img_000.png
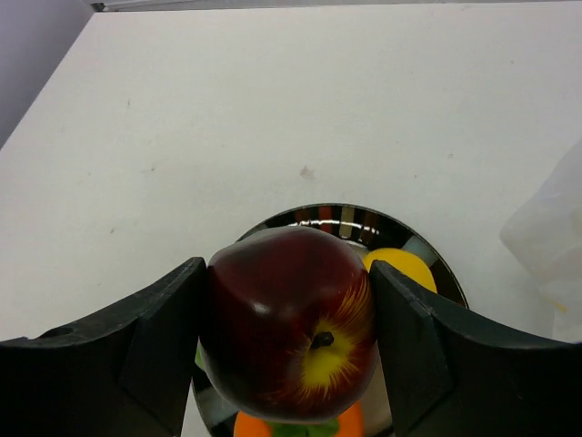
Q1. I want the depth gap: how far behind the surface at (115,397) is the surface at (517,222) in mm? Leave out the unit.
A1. 226

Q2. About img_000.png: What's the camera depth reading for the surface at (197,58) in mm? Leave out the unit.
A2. 488

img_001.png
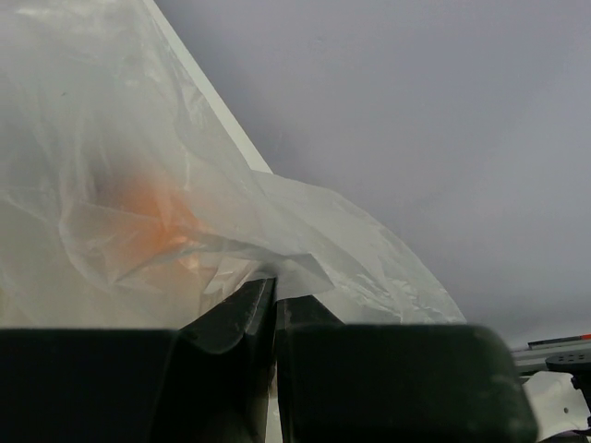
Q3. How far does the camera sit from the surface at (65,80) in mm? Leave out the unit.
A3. 348

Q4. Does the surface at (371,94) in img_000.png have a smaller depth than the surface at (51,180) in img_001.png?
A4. No.

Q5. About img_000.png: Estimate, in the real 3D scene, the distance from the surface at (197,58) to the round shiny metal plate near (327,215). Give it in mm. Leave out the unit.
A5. 316

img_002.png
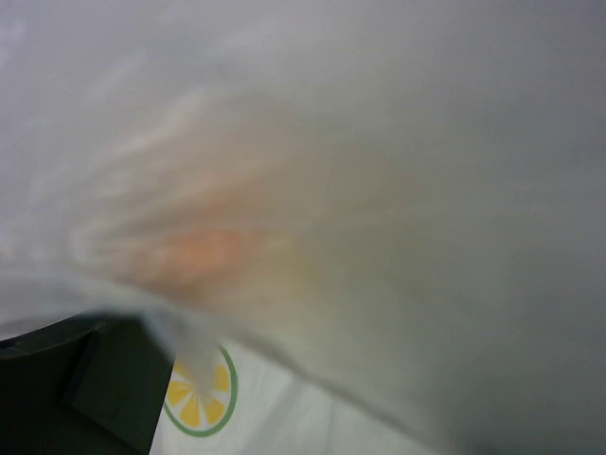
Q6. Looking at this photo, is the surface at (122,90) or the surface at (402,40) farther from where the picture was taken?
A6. surface at (122,90)

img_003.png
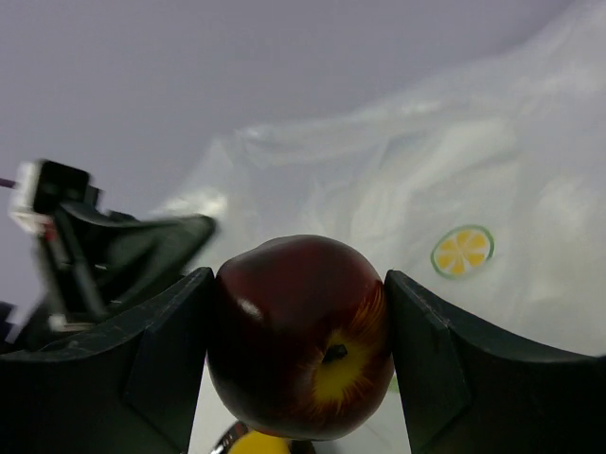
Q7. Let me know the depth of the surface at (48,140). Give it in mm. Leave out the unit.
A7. 546

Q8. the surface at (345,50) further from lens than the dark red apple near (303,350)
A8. Yes.

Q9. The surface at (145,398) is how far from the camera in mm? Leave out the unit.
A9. 79

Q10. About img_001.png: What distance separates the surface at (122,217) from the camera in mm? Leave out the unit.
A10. 328

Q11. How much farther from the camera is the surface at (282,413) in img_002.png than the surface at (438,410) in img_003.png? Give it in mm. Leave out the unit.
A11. 122

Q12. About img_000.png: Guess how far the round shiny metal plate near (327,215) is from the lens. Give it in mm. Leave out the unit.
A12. 320

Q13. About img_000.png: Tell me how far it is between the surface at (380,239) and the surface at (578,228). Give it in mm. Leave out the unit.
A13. 153

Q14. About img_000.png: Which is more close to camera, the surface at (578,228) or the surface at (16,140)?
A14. surface at (578,228)

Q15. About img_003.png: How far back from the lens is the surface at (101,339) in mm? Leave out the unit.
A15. 79

